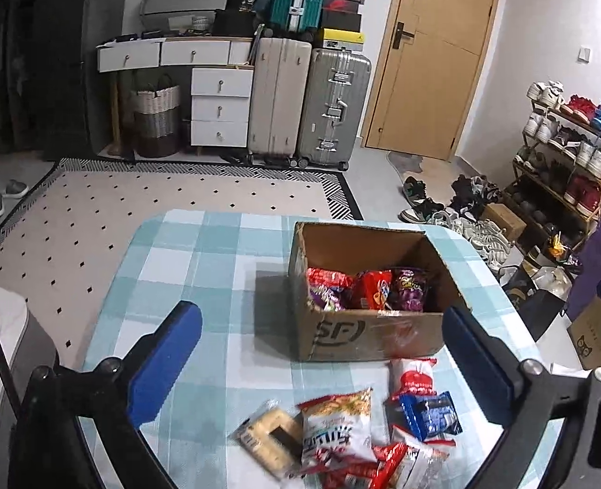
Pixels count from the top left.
Camera-to-pixel (355, 335) range? -> Roughly 11.9 inches from the viewpoint.
Checking: how far is pixel (223, 185) from pixel (120, 48)? -> 41.4 inches
Which object, pixel (558, 145) or pixel (227, 428), has more distance to the camera? -> Pixel (558, 145) is more distant.
Distance between pixel (355, 335) and pixel (227, 428) please -> They're about 7.0 inches apart.
How far is pixel (223, 185) from me, looking through this camera? -> About 58.3 inches from the camera.
